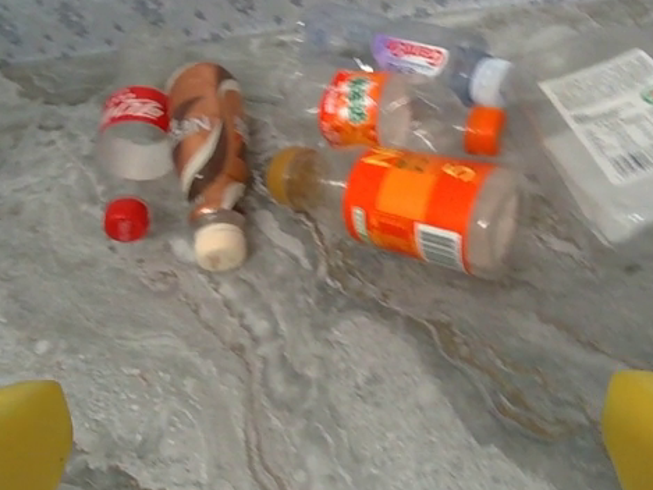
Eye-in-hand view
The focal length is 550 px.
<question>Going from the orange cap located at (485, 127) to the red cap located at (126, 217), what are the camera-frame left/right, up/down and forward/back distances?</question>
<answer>left 9.0 inches / down 2.2 inches / forward 1.7 inches</answer>
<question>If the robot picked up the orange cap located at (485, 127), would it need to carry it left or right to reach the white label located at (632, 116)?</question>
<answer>right</answer>
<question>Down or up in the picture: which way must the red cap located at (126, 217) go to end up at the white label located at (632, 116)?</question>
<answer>up</answer>
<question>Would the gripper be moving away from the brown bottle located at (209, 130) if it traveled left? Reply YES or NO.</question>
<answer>NO</answer>
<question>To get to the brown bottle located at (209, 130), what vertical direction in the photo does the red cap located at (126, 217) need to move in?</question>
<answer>up</answer>
